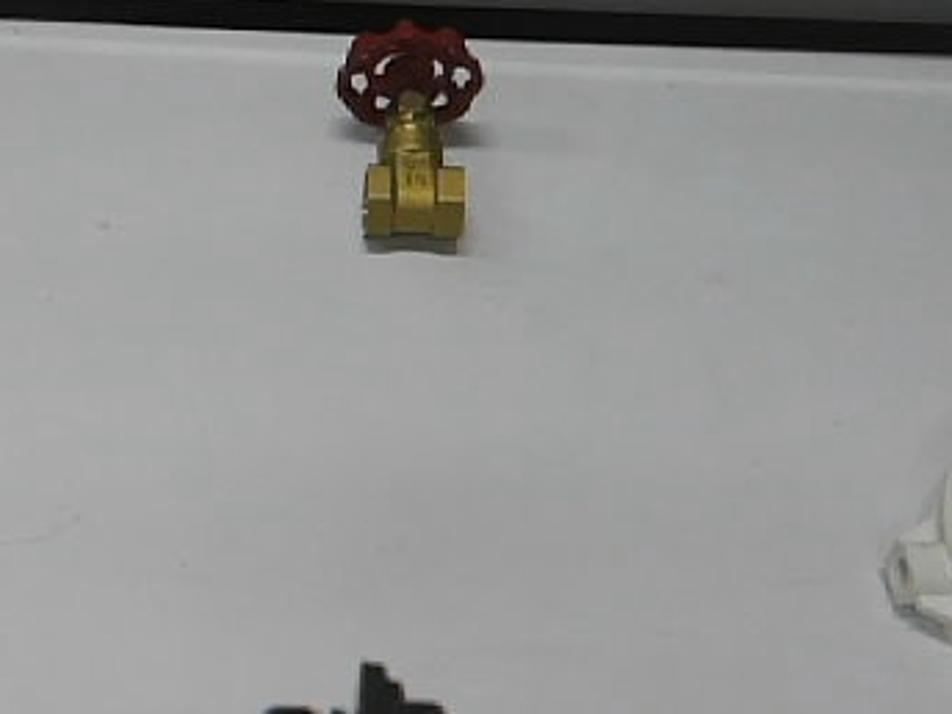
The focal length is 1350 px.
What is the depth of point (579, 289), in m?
0.467
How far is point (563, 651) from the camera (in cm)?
37.7
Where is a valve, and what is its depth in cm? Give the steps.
Position in the image: (410, 76)
Edges: (405, 235), (412, 27)
Span in pixels = √((412 − 405)² + (235 − 27)²) = 208 px
Real span ≈ 7.2 cm
Depth = focal length × real span / span in pixels = 1350 × 7.2 / 208 = 46.7 cm
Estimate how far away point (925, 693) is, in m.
0.375
